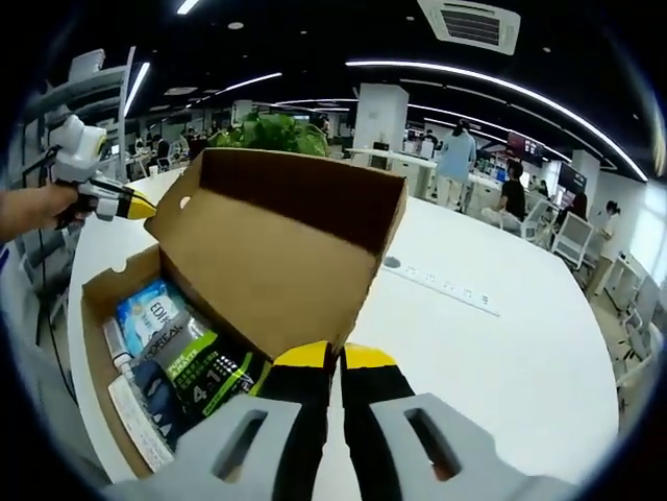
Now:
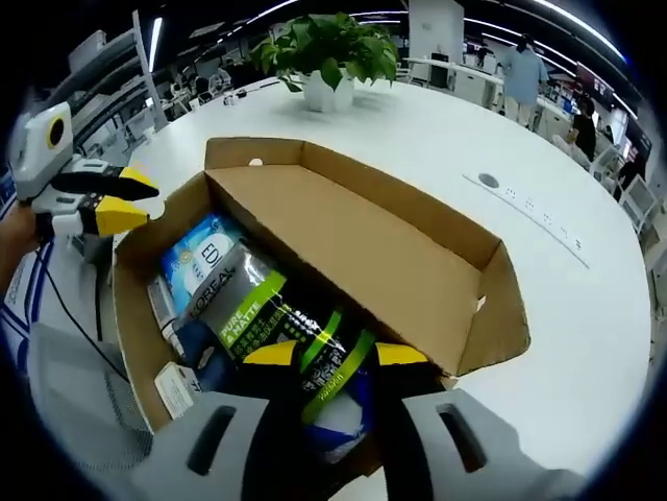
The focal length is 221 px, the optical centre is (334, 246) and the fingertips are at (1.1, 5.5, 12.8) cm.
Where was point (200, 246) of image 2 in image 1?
[149, 303]
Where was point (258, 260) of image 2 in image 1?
[199, 322]
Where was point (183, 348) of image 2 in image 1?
[135, 375]
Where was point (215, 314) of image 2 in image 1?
[164, 357]
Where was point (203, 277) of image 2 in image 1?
[152, 326]
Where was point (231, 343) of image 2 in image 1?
[175, 376]
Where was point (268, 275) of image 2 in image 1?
[206, 332]
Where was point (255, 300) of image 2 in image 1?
[194, 347]
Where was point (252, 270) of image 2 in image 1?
[194, 328]
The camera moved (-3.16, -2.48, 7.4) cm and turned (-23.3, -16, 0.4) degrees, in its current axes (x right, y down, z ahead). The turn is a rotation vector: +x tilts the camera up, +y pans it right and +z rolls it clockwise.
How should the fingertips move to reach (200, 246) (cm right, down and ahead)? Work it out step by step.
Same point in image 1: (149, 303)
Lens distortion: too large to triangulate
Depth ≈ 21.9 cm
Right of the camera ≈ -15.3 cm
Down from the camera ≈ 0.0 cm
Offset = (right, down, depth) − fingertips = (-15.3, 0.0, 21.9) − (1.1, 5.5, 12.8) = (-16.4, -5.5, 9.1) cm
Would the fingertips close on that exact spot? no
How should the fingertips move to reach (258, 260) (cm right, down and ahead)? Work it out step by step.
Same point in image 1: (199, 322)
Lens distortion: too large to triangulate
Depth ≈ 17.0 cm
Right of the camera ≈ -6.1 cm
Down from the camera ≈ 1.1 cm
Offset = (right, down, depth) − fingertips = (-6.1, 1.1, 17.0) − (1.1, 5.5, 12.8) = (-7.2, -4.4, 4.2) cm
Would the fingertips close on that exact spot? no
